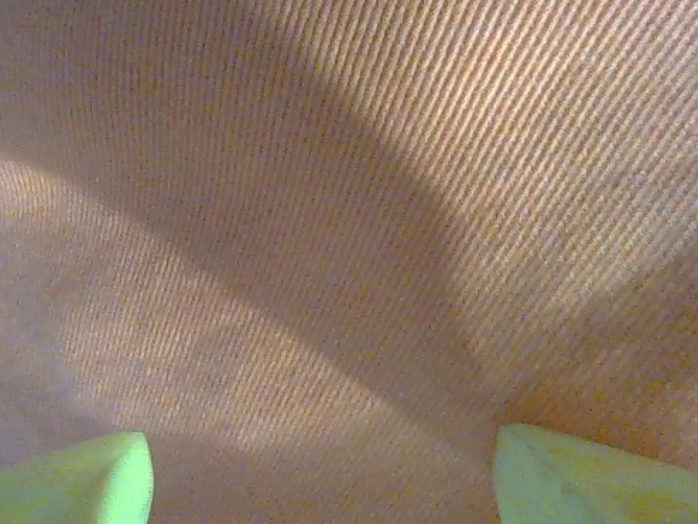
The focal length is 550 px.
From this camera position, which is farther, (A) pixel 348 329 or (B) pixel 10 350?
(B) pixel 10 350

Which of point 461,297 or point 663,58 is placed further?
point 461,297

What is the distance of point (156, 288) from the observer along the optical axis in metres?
0.11

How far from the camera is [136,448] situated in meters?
0.09

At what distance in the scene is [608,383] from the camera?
0.286 ft

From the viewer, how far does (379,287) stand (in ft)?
0.31

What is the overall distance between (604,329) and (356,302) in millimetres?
39

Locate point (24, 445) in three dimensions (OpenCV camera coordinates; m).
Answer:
(-0.090, 0.051, 0.148)

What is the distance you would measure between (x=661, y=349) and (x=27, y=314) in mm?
131

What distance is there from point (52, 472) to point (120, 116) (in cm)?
6.1

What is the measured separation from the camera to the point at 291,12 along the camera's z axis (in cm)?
8.3

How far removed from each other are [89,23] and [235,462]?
0.09m

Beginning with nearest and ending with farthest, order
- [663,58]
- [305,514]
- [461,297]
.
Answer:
[663,58]
[461,297]
[305,514]

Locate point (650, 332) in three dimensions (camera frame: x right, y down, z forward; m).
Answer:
(0.044, 0.010, 0.082)

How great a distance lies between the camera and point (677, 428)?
0.09 meters

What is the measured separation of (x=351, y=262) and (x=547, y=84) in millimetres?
41

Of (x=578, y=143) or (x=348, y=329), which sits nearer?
(x=578, y=143)

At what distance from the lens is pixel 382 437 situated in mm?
106

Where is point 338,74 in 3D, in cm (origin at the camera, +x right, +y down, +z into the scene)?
(-0.2, -2.9, 8.4)

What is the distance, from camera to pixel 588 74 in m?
0.07

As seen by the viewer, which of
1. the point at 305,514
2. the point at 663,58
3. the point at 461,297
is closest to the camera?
the point at 663,58

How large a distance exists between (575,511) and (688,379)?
0.03 meters

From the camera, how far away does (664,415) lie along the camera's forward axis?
0.09 m
